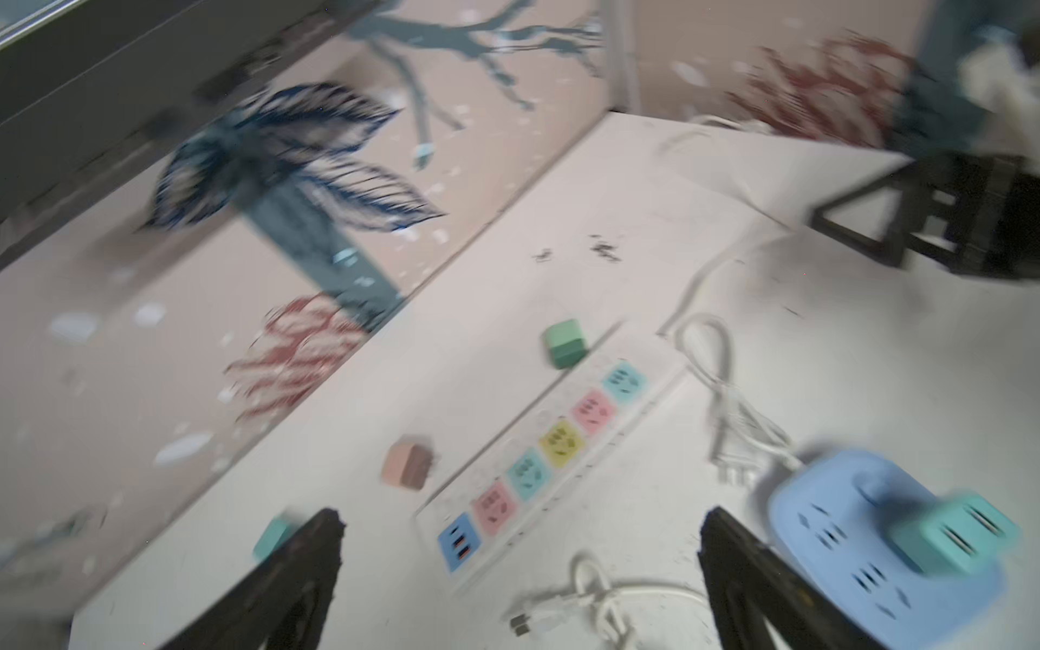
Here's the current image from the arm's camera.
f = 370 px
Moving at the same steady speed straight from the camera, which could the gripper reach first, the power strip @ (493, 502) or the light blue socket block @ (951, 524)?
the light blue socket block
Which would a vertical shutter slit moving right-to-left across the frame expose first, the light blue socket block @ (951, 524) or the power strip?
the light blue socket block
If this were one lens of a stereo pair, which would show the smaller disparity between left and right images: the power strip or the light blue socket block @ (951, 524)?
the power strip
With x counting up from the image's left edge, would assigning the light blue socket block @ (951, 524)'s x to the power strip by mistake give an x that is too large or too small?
too large
